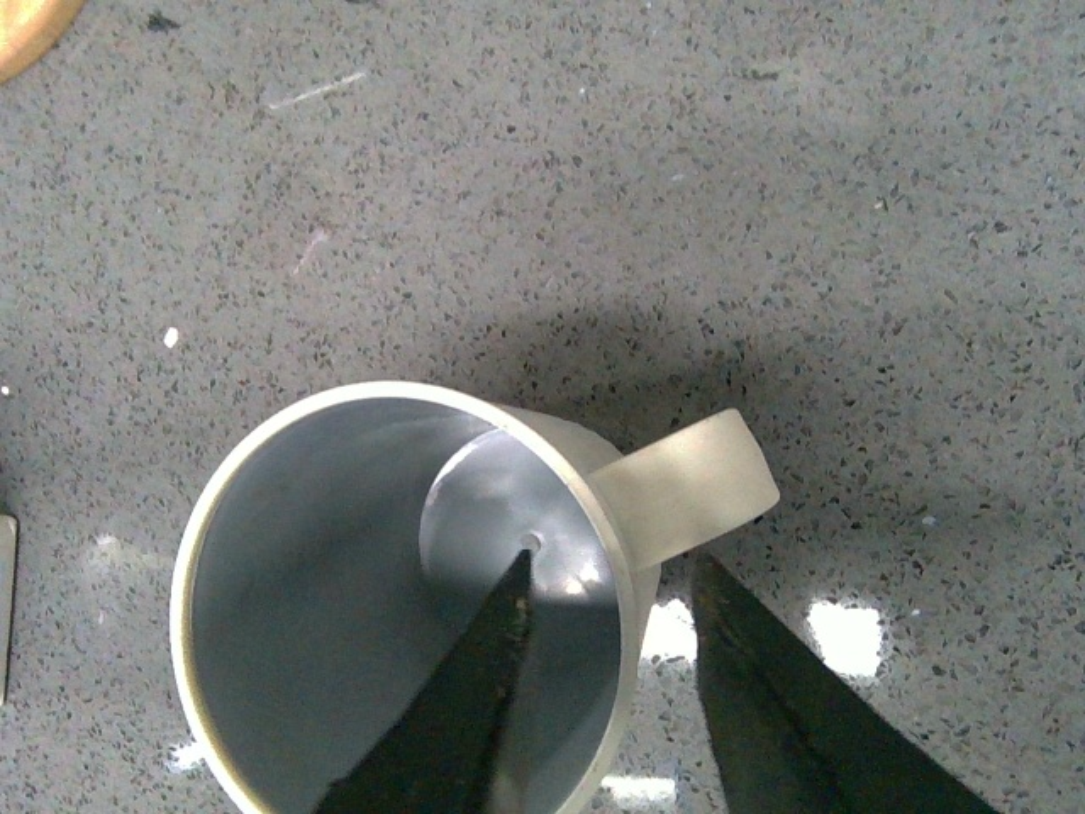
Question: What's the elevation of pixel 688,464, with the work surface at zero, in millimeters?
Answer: 83 mm.

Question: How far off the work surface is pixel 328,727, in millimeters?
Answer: 74 mm.

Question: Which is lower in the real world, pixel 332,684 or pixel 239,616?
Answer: Pixel 332,684.

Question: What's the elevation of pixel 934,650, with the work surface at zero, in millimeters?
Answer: 0 mm.

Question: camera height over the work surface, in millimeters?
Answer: 194 mm.

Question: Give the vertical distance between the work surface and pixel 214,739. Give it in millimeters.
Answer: 94 mm.

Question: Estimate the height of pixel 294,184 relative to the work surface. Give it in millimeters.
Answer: 0 mm.

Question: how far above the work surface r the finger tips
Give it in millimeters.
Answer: 94 mm.

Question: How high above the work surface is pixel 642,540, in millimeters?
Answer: 84 mm.

